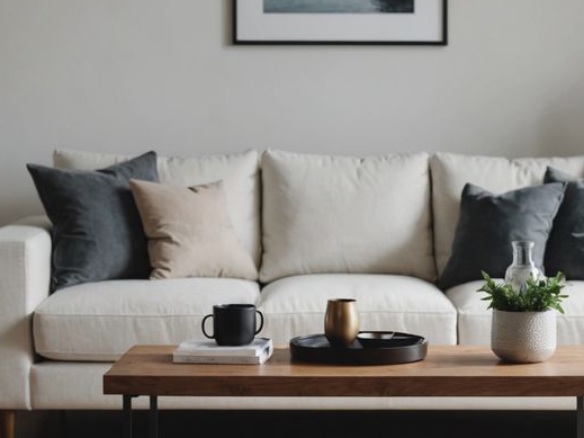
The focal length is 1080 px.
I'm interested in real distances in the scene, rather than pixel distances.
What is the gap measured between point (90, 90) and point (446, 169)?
147cm

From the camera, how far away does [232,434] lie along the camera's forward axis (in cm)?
362

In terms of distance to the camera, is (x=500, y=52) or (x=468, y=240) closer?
(x=468, y=240)

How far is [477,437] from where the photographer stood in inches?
139

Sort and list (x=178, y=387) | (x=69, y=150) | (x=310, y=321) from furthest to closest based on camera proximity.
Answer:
(x=69, y=150), (x=310, y=321), (x=178, y=387)

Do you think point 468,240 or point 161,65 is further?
point 161,65

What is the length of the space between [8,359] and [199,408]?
1.96 feet

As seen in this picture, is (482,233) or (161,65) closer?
(482,233)

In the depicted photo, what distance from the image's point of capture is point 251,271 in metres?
3.81

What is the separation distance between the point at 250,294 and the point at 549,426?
1137 mm

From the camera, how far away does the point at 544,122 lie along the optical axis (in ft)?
14.2

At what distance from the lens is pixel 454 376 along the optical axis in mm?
2400

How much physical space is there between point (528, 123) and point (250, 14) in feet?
3.95

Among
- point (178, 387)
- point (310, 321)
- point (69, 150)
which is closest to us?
point (178, 387)

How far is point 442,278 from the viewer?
146 inches

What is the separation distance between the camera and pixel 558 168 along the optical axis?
397cm

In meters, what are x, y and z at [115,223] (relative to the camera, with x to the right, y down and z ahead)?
(-0.60, 0.01, 3.67)

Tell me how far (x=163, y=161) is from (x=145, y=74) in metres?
0.50

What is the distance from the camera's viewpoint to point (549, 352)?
252cm

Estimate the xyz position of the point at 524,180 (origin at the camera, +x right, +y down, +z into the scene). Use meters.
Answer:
(0.85, -0.14, 3.92)

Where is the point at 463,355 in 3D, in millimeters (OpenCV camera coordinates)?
(421, 335, 2650)

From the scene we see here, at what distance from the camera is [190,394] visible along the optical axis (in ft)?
7.98

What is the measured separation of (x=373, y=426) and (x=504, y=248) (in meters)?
0.76
